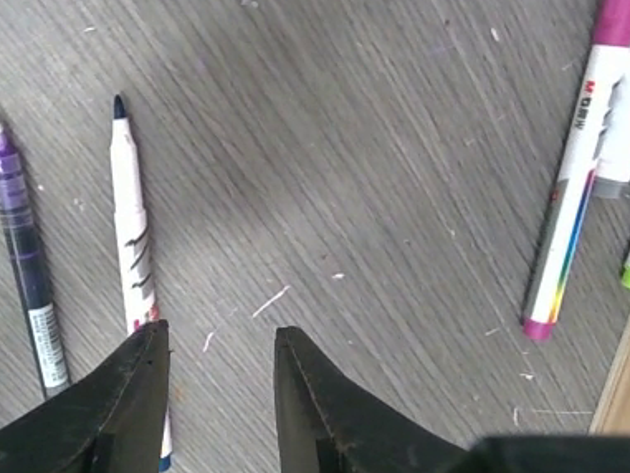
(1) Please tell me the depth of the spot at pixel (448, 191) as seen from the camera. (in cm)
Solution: 22.5 centimeters
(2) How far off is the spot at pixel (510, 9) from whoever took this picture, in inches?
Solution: 8.2 inches
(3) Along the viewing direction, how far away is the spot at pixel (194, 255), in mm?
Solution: 215 millimeters
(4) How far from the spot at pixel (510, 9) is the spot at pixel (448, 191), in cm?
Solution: 5.8 centimeters
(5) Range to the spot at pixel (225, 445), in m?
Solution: 0.243 meters
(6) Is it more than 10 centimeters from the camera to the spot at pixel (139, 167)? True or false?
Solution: True
